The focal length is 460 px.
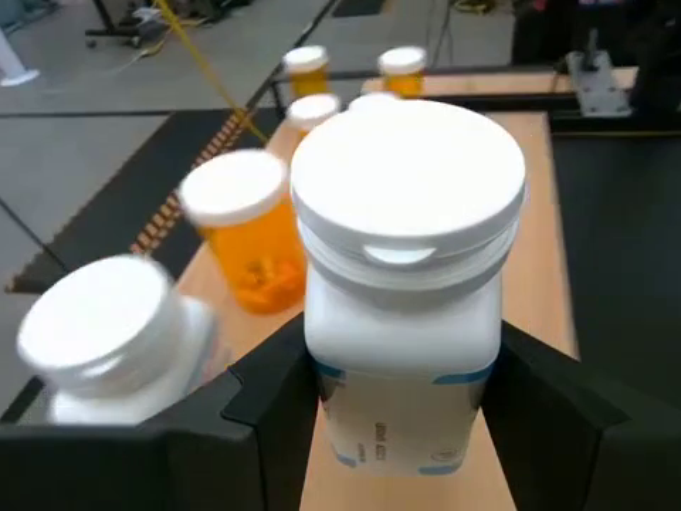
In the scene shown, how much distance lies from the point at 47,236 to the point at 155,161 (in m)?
0.63

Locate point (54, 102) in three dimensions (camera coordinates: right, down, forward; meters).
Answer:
(-1.954, -1.043, 3.179)

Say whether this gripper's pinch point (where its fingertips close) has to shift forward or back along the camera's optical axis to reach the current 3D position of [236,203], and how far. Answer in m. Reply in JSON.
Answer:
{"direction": "forward", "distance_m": 0.072}

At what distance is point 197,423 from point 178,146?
2629 mm

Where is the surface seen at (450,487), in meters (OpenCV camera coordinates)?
(0.037, 0.077, 0.151)

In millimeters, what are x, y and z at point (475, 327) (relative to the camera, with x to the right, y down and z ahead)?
(23, 12, 77)

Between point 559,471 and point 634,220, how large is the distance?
1.450 feet

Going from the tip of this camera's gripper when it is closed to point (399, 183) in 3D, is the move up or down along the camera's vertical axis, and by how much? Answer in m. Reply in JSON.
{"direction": "up", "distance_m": 0.031}

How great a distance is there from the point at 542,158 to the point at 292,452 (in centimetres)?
25.7

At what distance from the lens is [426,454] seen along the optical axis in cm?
10.8

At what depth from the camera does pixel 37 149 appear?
2.72m

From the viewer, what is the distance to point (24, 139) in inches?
112.06

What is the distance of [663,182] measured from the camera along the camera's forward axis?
0.46 meters

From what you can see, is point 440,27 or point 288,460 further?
point 440,27

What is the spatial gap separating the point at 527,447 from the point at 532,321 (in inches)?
5.06

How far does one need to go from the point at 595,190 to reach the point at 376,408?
0.46 m

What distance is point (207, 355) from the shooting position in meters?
0.14

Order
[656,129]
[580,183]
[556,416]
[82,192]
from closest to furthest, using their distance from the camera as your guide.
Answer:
[556,416], [580,183], [656,129], [82,192]

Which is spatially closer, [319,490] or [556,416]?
[556,416]

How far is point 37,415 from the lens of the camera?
1.41m

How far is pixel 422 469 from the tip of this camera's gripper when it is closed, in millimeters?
34

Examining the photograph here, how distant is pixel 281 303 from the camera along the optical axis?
218 millimetres

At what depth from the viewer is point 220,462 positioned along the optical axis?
5.3 cm

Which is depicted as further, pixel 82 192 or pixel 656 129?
pixel 82 192

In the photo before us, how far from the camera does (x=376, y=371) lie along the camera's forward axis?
83 mm

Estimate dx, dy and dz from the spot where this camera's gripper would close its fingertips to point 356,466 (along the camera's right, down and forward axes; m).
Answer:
(-0.009, 0.034, 0.009)

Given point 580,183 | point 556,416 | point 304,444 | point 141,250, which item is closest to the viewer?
point 556,416
